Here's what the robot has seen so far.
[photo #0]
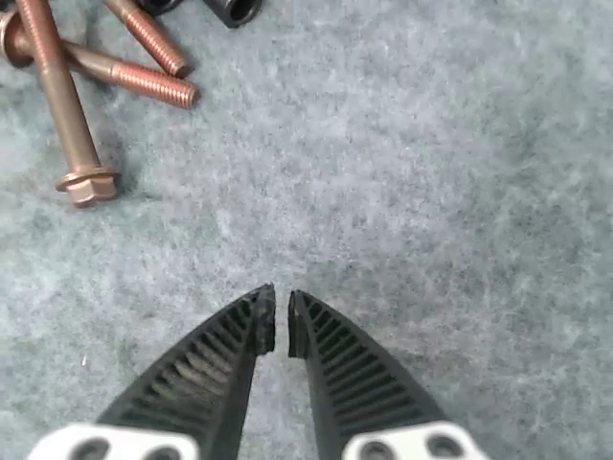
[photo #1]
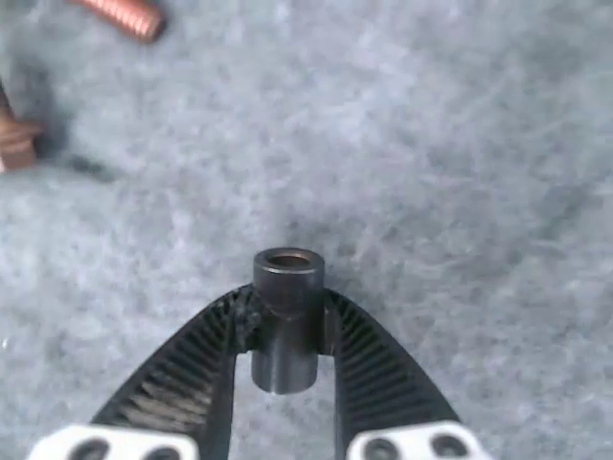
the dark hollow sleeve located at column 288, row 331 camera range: 11 cm
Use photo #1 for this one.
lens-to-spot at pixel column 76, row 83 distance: 11 cm
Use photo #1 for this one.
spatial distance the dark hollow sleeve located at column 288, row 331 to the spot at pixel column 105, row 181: 6 cm
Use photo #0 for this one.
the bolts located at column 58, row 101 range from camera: 15 cm
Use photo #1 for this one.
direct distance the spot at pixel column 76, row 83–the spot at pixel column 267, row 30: 5 cm
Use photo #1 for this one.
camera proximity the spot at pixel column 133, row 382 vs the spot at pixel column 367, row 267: the spot at pixel column 133, row 382
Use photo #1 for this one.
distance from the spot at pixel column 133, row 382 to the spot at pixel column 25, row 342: 7 cm
